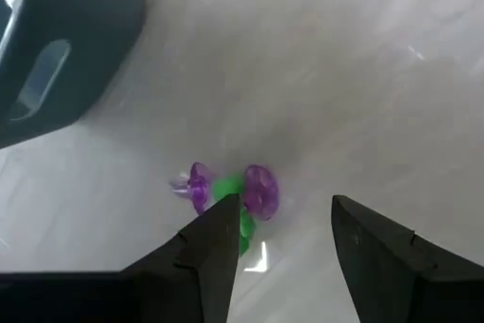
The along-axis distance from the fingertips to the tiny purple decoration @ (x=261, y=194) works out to 0.022 m.
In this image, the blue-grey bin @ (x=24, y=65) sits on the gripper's left.
